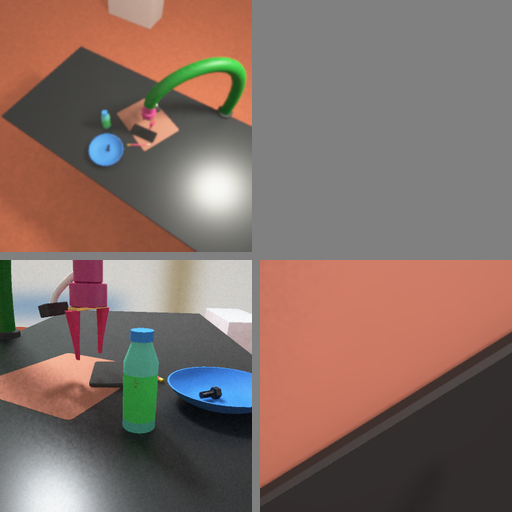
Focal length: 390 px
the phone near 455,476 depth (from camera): 145 mm
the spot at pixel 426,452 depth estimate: 139 mm
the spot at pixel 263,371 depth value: 122 mm
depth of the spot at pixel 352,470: 135 mm
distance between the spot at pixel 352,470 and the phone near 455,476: 34 mm
